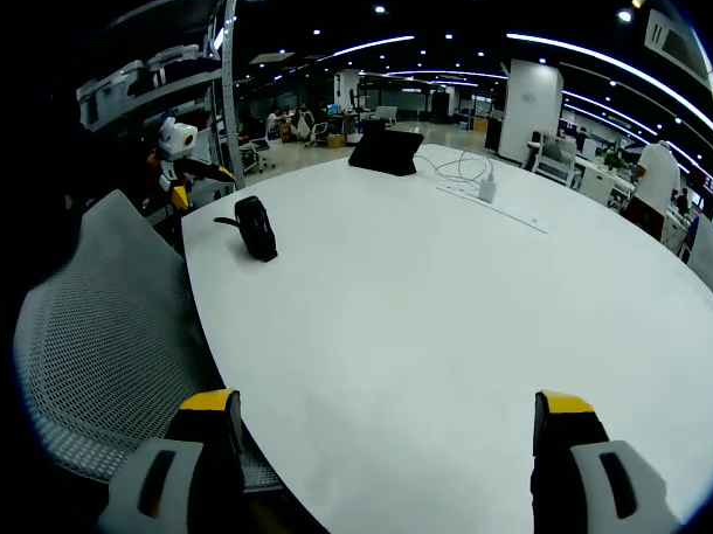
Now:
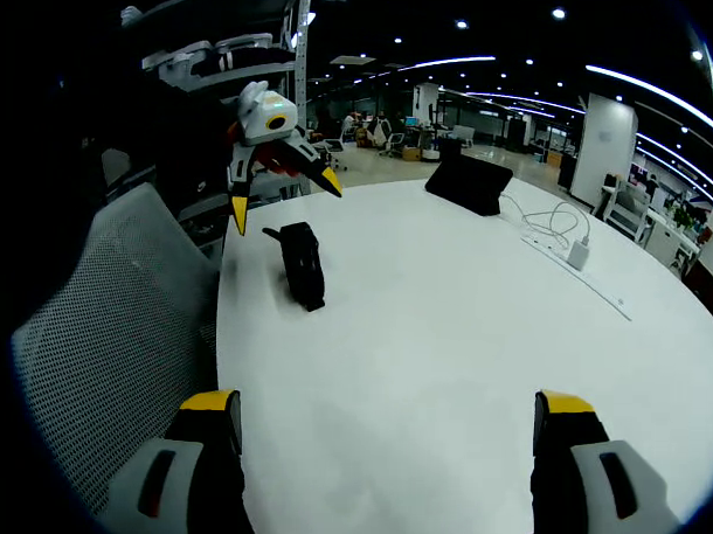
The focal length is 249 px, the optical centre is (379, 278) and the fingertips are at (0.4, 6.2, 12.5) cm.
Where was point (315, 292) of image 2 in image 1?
[268, 248]
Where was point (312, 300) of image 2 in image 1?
[267, 252]
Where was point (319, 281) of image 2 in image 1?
[271, 239]
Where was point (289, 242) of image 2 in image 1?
[242, 212]
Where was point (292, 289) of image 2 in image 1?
[250, 249]
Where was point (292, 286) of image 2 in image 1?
[249, 248]
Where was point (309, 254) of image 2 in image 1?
[261, 216]
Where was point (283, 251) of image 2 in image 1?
[238, 223]
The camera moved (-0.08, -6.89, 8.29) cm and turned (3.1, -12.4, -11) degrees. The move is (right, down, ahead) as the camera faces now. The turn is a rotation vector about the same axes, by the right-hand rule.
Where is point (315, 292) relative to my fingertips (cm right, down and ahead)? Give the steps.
In image 1: (268, 248)
Lens distortion: too large to triangulate
Depth by eye ≈ 29.9 cm
Right of the camera ≈ -8.0 cm
Down from the camera ≈ 1.8 cm
Offset = (right, down, depth) − fingertips = (-8.0, 1.8, 29.9) − (0.4, 6.2, 12.5) = (-8.4, -4.4, 17.4) cm
Between the fingers? no
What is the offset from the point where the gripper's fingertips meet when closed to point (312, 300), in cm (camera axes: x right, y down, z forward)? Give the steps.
In image 1: (267, 252)
Lens distortion: too large to triangulate
Depth by eye ≈ 30.0 cm
Right of the camera ≈ -8.3 cm
Down from the camera ≈ 2.7 cm
Offset = (right, down, depth) − fingertips = (-8.3, 2.7, 30.0) − (0.4, 6.2, 12.5) = (-8.7, -3.5, 17.5) cm
Between the fingers? no
